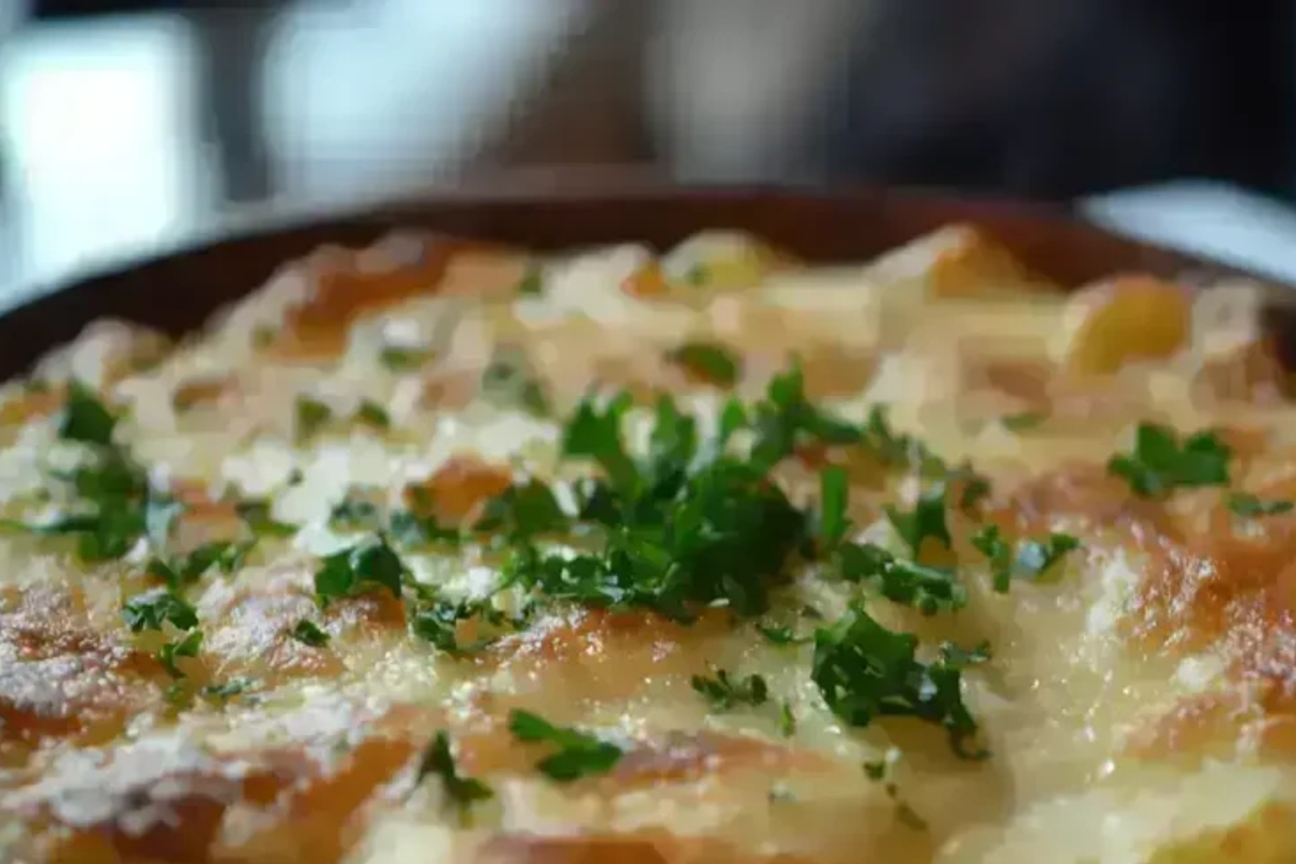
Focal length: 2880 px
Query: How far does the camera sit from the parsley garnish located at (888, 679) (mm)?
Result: ~264 millimeters
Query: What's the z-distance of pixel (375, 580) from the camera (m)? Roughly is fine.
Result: ~0.29 meters
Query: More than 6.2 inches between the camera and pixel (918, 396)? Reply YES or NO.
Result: YES
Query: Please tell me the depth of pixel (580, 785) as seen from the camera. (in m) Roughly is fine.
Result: ~0.25 meters
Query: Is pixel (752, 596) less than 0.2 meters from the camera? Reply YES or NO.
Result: NO
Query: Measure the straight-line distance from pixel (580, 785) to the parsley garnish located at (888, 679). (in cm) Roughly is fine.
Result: ~3 centimeters
